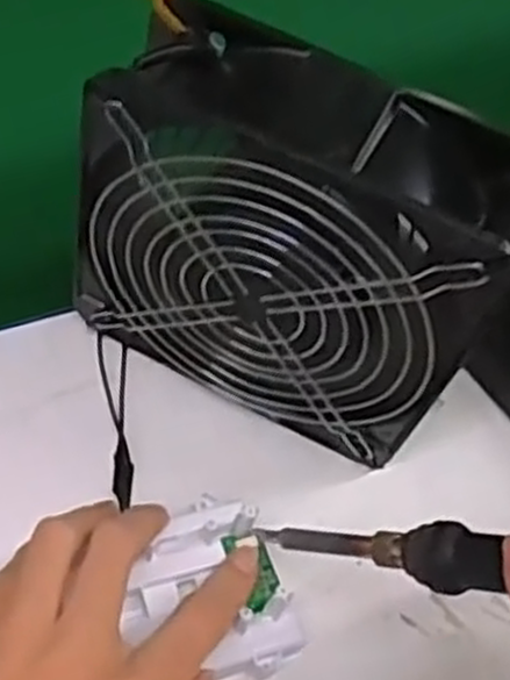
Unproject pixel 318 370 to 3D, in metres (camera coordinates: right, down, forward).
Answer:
(0.024, 0.011, 0.354)

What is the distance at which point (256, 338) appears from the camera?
0.354m

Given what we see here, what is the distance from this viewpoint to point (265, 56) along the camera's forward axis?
308 millimetres

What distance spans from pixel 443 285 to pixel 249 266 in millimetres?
68

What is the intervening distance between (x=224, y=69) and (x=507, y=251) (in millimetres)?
119

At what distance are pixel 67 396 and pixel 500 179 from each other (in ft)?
0.638

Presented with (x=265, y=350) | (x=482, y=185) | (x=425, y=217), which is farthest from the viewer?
(x=265, y=350)

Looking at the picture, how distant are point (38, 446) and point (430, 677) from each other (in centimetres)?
17.6

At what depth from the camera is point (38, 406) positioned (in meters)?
0.386

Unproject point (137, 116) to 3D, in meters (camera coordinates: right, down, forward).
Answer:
(-0.038, -0.073, 0.296)

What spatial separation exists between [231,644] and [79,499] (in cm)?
8.3

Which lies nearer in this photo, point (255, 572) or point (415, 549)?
point (415, 549)

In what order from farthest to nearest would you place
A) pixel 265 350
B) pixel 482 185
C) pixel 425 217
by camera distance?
pixel 265 350
pixel 482 185
pixel 425 217

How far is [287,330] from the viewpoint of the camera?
34.3 centimetres

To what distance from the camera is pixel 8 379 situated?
0.388 metres

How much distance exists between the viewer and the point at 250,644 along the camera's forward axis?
13.17 inches

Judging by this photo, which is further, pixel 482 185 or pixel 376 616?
pixel 376 616

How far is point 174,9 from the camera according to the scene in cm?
31.8

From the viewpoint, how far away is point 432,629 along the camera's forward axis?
36.5 cm

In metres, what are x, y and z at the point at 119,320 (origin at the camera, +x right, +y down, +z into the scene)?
(-0.059, -0.009, 0.391)

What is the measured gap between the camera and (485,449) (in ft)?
1.366

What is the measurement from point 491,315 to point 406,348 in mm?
97
